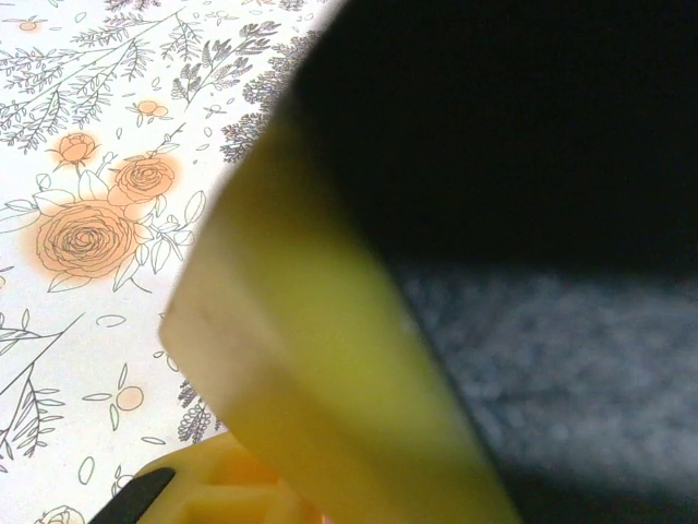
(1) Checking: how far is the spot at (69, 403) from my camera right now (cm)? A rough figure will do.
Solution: 15 cm
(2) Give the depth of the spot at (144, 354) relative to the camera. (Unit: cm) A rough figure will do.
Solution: 17 cm
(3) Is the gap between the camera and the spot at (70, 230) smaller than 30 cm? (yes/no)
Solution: yes
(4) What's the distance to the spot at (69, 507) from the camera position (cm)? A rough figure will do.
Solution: 14 cm
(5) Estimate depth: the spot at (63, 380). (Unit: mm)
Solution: 157 mm
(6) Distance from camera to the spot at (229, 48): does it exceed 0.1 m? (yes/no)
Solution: yes
